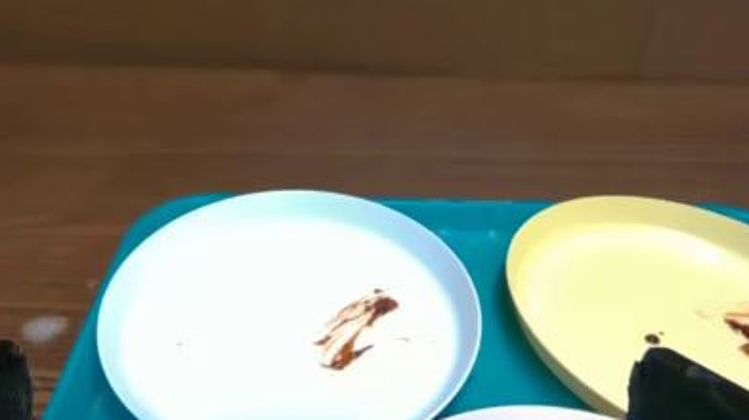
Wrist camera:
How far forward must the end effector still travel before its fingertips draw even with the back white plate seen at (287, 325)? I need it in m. 0.178 m.
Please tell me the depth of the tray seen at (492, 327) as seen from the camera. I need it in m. 0.325 m.
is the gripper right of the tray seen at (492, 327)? No.
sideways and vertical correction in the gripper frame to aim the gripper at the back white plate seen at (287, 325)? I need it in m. 0.021 m left, 0.146 m down.
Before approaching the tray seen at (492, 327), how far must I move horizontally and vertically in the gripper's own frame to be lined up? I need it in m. 0.085 m right, 0.152 m down.
